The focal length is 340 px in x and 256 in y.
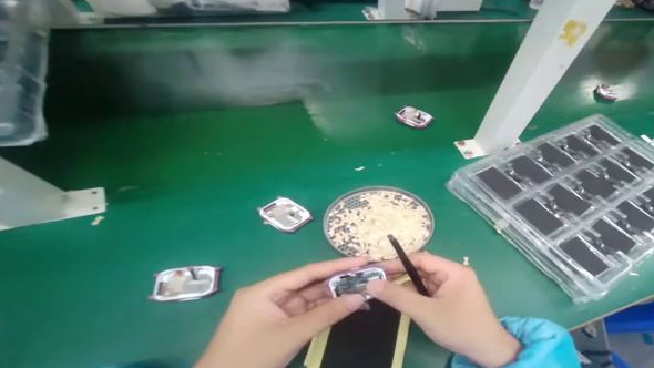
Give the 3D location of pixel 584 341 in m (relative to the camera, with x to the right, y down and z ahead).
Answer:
(0.597, 0.507, 0.662)

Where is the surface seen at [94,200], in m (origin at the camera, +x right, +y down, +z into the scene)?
(-0.221, 0.024, 0.443)

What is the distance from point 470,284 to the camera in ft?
0.88

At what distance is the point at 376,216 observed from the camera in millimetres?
383

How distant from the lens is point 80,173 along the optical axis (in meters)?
0.50

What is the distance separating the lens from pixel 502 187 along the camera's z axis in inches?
14.91

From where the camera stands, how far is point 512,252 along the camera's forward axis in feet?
1.13

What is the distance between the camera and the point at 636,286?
300 mm

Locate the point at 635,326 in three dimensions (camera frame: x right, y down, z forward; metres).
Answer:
(0.681, 0.433, 0.594)

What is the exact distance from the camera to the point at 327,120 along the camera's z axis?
1.688 ft

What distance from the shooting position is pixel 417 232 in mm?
365

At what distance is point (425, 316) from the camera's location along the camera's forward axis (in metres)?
0.25
